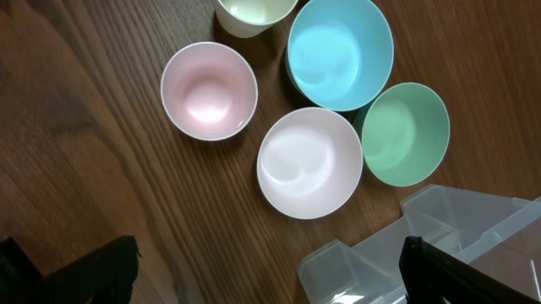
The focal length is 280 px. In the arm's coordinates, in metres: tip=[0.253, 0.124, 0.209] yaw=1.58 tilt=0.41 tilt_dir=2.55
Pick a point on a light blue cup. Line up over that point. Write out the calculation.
Light blue cup: at (341, 50)
Going straight down, the gripper lands at: (223, 158)
Error right in the image ~ 0.139 m
Error up in the image ~ 0.127 m
Image right, in the arm's axes = (cos(yaw), sin(yaw)) = (cos(1.58), sin(1.58)) = (-0.009, 1.000)
Image up, in the arm's axes = (-sin(yaw), cos(yaw)) = (-1.000, -0.009)
Move = error right * image right + error up * image up = 0.139 * (-0.009, 1.000) + 0.127 * (-1.000, -0.009) = (-0.128, 0.138) m
New position = tip + move = (0.253, 0.124) + (-0.128, 0.138) = (0.125, 0.262) m
Distance to move = sqrt((-0.128)**2 + 0.138**2) = 0.188 m
Already lined up (within 0.02 m)? 0.188 >= 0.02, so no
